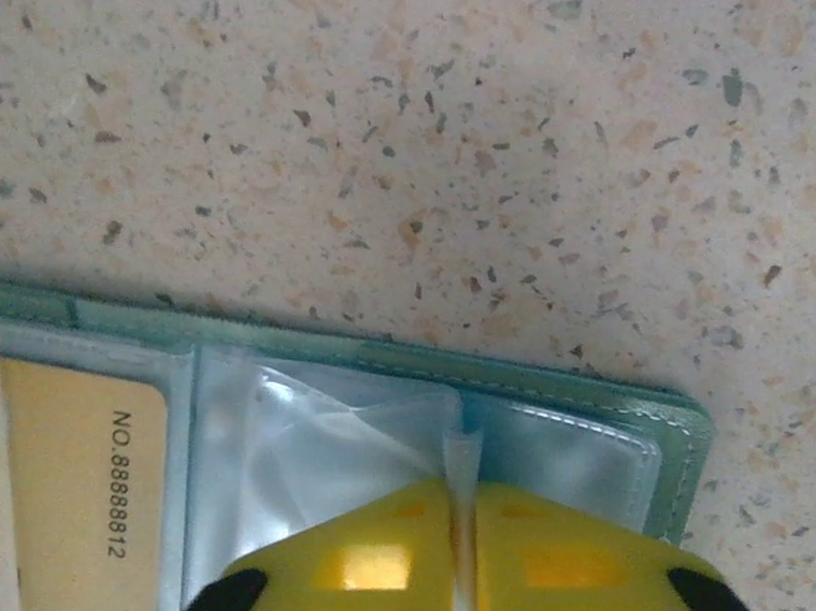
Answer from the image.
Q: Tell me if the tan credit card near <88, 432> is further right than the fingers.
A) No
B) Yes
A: A
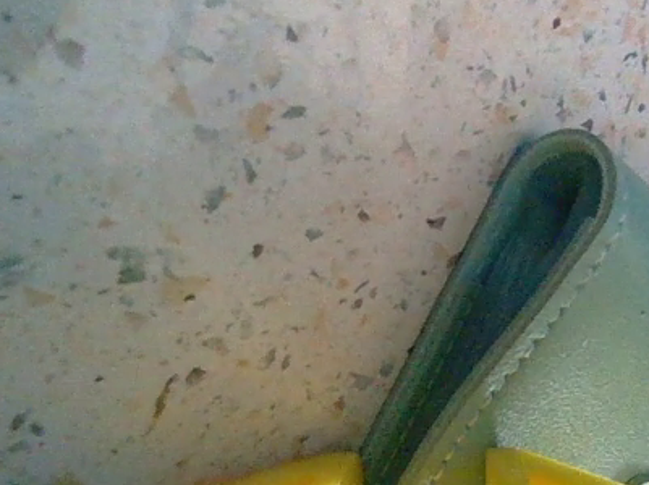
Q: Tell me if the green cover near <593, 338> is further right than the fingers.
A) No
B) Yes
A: B
